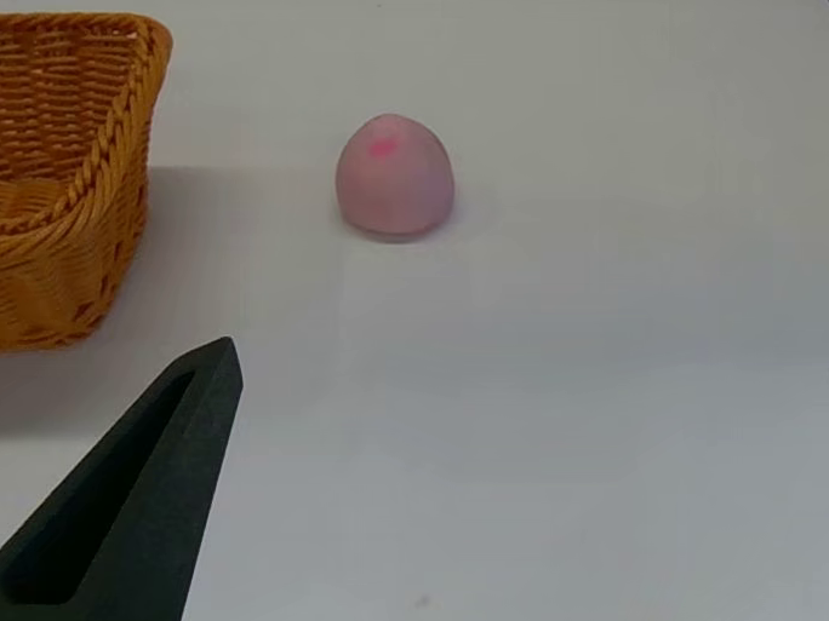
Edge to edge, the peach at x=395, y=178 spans 6.0 centimeters.
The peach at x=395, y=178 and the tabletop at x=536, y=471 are 16.7 centimeters apart.
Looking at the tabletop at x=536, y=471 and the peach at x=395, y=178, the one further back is the peach.
